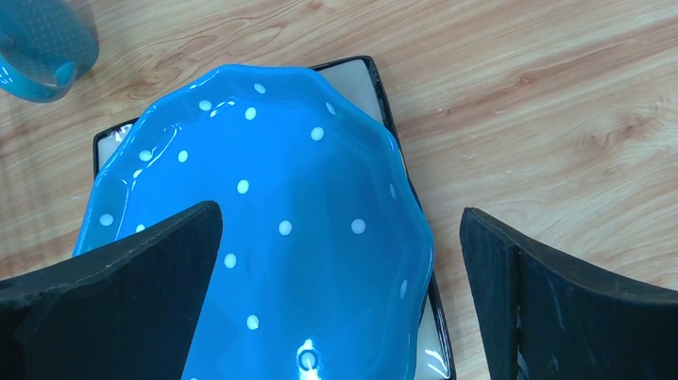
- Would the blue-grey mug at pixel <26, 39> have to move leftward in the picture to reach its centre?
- No
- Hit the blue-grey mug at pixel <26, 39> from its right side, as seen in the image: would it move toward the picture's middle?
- No
